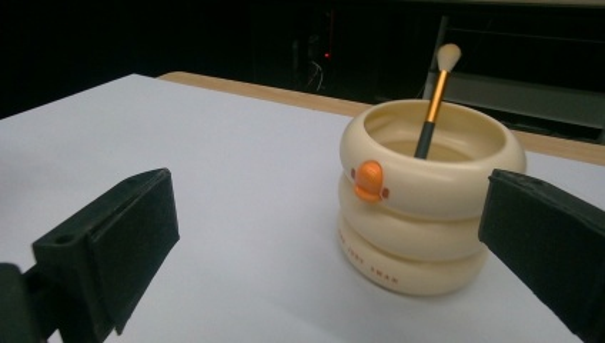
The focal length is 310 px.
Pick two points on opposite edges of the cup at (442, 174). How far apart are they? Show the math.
Real span ≈ 12.2 cm
Edges: (344, 253), (504, 126)
Span in pixels = √((504 - 344)² + (253 - 126)²) = 204 px
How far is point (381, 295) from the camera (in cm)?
20.3
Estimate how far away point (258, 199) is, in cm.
28.8
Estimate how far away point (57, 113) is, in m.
0.459
